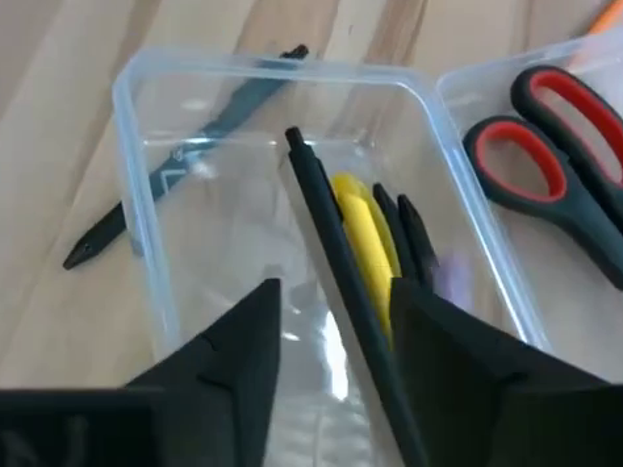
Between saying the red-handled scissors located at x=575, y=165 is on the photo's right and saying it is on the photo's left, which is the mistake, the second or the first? the second
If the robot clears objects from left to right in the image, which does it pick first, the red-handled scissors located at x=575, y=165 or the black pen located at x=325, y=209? the black pen
